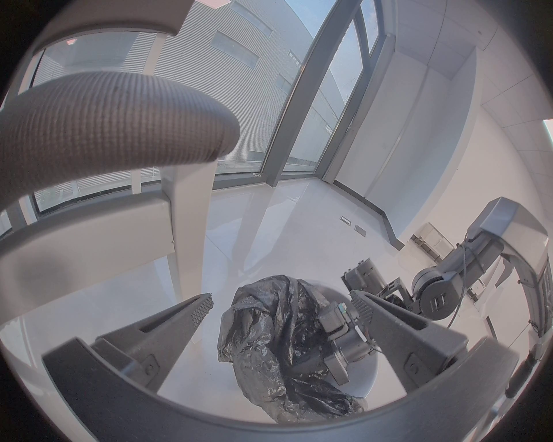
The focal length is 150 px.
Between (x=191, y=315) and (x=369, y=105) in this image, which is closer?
(x=191, y=315)

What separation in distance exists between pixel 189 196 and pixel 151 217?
0.081ft

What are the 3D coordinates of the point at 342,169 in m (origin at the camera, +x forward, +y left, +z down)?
(2.170, -1.040, -0.817)

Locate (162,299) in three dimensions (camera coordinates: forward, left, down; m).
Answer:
(0.322, 0.314, 0.215)

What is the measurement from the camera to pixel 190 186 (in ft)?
0.254

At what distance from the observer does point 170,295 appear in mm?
341

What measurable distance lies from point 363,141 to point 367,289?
2.438 meters

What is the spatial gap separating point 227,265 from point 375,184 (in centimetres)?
237.8

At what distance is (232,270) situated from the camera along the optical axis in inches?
19.83

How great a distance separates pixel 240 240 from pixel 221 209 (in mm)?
233

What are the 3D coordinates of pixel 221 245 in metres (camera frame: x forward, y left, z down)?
(0.571, 0.219, 0.095)

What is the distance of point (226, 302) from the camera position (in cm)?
40.6

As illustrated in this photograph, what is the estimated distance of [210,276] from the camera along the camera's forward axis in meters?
0.451

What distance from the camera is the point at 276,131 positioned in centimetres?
104.9

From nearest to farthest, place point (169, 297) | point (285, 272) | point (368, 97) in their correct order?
point (169, 297)
point (285, 272)
point (368, 97)

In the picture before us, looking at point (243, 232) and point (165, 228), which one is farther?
point (243, 232)

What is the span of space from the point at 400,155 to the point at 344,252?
1992 mm

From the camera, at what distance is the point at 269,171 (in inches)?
46.47

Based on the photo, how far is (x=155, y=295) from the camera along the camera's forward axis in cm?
31.8

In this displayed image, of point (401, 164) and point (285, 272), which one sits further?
point (401, 164)

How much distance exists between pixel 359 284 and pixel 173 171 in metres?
0.243

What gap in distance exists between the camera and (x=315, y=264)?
685 millimetres

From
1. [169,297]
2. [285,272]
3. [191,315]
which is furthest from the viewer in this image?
[285,272]
